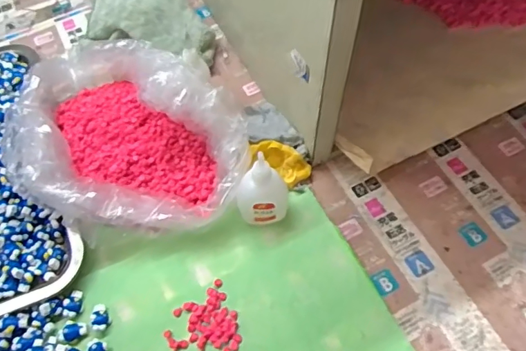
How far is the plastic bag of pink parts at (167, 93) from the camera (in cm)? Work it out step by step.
Edges: (2, 136), (247, 136)
True size ≈ 23.2 cm
Size in the image = 247 - 2 = 245 px
Focal length ≈ 490 px
Distance from the camera = focal length · true size / size in the image = 490 · 23.2 / 245 = 46.4 cm
